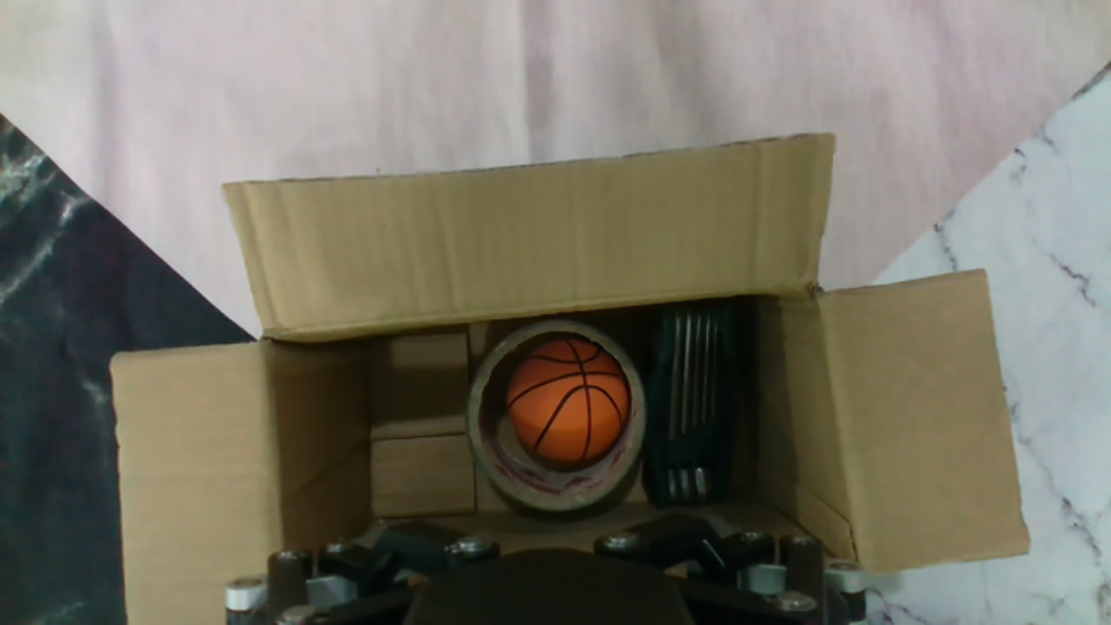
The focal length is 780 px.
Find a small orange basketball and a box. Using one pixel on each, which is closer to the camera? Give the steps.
Small orange basketball: pixel (568, 398), depth ~ 36.3 cm
Box: pixel (519, 233), depth ~ 26.4 cm
Comparison: 26.4 < 36.3
Answer: box
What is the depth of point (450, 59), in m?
0.424
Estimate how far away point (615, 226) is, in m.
0.266
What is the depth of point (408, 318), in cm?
27.9
